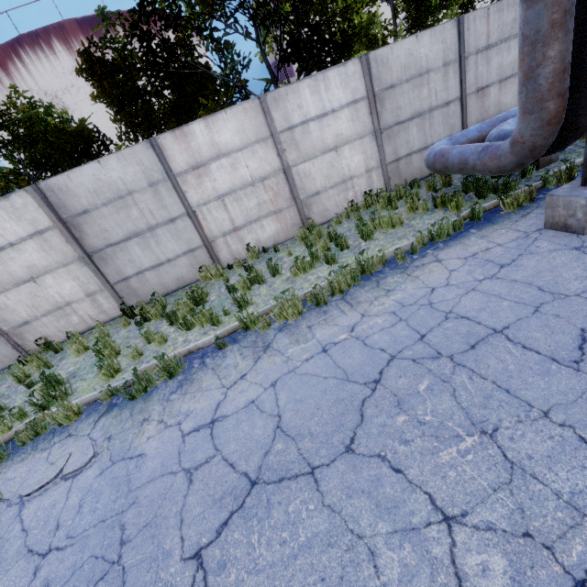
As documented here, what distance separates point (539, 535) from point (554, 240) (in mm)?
4226

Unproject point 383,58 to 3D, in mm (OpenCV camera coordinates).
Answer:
(2376, -6187, 7719)

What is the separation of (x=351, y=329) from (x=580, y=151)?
25.0 feet

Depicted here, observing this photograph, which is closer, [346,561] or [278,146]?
[346,561]

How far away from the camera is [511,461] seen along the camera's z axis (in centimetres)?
232

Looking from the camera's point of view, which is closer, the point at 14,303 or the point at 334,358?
the point at 334,358

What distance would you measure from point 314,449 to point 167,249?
695 centimetres

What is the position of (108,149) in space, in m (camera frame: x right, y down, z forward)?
(-6.37, -4.94, 10.11)

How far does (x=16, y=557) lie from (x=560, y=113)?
8.84 metres

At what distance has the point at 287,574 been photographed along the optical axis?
2.21m

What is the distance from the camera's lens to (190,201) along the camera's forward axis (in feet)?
25.8

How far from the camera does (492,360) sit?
10.3 feet

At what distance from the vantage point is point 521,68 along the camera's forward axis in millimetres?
4270

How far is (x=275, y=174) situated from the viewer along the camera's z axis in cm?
820

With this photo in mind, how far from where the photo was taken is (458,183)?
8047 mm

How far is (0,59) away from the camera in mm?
49531

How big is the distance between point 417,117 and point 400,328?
25.0ft

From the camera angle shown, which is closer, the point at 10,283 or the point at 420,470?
the point at 420,470

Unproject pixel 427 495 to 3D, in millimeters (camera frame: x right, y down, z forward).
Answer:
(1064, 1602, 2324)

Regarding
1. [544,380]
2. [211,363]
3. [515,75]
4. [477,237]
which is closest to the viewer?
[544,380]

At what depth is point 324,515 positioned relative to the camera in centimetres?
246

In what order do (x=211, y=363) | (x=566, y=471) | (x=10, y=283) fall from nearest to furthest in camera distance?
(x=566, y=471)
(x=211, y=363)
(x=10, y=283)

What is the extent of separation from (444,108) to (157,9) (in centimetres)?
837
